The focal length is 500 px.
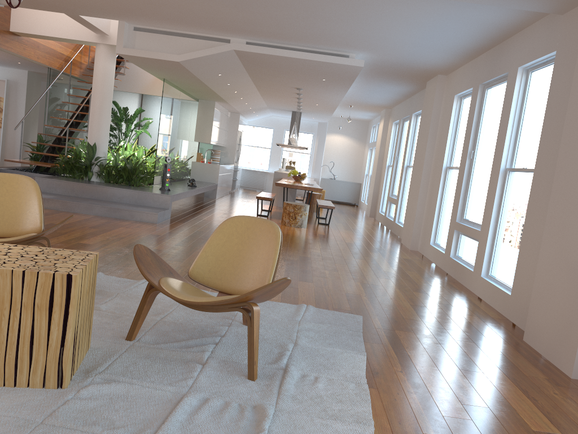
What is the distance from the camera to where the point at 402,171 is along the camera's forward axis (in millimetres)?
9843

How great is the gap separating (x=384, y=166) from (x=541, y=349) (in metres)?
8.73

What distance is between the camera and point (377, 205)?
40.5 ft

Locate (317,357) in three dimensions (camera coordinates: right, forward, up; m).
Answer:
(0.17, 2.93, -0.83)

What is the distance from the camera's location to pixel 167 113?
9328 mm

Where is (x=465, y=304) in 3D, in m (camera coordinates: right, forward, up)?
(1.69, 4.77, -0.83)

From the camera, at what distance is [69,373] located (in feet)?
7.27

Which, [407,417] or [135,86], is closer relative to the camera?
[407,417]

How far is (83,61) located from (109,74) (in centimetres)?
315

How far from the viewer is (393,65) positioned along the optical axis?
7.34 m

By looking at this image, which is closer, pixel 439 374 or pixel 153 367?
pixel 153 367

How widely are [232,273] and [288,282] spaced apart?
0.57 metres

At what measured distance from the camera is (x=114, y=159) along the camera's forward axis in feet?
27.5

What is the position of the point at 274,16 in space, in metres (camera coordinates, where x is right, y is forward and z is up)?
(-0.16, 5.64, 2.26)

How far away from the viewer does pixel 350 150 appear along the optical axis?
1626cm

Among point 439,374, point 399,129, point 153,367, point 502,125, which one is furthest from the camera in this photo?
point 399,129

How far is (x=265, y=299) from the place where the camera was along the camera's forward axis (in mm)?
2743

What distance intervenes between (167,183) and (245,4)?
371cm

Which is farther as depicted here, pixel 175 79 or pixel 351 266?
pixel 175 79

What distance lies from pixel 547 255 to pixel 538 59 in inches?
77.4

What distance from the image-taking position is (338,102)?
35.6 ft

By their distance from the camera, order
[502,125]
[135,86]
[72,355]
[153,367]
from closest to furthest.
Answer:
1. [72,355]
2. [153,367]
3. [502,125]
4. [135,86]

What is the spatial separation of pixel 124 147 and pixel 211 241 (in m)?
6.75
